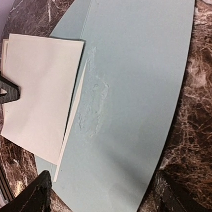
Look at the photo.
Which side would I find the envelope at [136, 73] on relative to my fingers, left or right? Answer in JSON. -> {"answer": "right"}
What is the current distance between the fingertips and the cream letter at [42, 88]? (in mm) No need to be exact. Answer in JSON. -> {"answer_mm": 116}
how far till the fingertips are even with the envelope at [136, 73]
(in mm) No need to be exact. Answer in JSON. -> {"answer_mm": 48}
